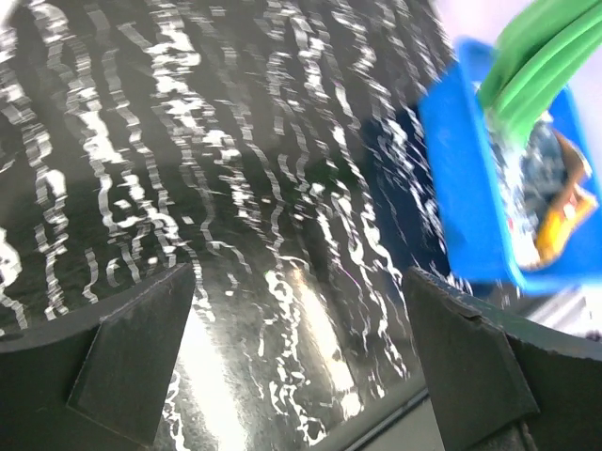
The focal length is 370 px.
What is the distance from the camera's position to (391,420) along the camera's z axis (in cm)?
47.3

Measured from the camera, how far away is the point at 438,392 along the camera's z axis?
0.368 feet

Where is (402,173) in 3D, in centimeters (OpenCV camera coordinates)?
(16.3, -9.1, 59.8)

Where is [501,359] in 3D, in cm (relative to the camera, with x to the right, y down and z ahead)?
(4.2, 2.8, 7.7)

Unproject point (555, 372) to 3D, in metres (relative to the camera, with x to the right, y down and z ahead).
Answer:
(0.042, 0.024, 0.061)

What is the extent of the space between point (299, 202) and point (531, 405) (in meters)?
0.433

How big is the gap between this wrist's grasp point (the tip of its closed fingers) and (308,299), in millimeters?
321

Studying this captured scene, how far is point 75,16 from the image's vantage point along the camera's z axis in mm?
416

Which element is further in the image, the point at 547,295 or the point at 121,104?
the point at 547,295

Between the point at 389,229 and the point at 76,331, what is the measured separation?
1.674ft

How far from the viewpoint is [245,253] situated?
438 mm

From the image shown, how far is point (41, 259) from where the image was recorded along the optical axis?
0.342m

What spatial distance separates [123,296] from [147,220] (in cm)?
31.5

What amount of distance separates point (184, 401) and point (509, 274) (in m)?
0.417

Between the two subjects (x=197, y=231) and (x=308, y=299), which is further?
(x=308, y=299)

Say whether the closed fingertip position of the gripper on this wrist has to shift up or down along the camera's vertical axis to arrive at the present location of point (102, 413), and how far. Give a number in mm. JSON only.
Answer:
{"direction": "down", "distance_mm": 24}

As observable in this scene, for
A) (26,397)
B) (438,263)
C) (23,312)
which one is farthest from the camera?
(438,263)

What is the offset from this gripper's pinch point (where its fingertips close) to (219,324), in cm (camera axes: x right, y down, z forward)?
(-8.9, 8.6, 25.4)

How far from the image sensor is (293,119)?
52.4 centimetres

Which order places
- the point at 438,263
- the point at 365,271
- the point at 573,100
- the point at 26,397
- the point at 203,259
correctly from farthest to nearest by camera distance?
the point at 573,100
the point at 438,263
the point at 365,271
the point at 203,259
the point at 26,397

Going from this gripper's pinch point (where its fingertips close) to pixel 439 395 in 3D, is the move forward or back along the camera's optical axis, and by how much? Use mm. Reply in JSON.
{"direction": "back", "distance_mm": 37}

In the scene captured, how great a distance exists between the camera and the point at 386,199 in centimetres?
56.6

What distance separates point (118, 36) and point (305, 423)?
1.661 ft

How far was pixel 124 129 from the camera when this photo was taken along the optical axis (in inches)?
16.10

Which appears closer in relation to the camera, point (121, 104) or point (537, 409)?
point (537, 409)

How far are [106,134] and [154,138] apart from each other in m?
0.050

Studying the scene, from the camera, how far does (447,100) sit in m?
0.580
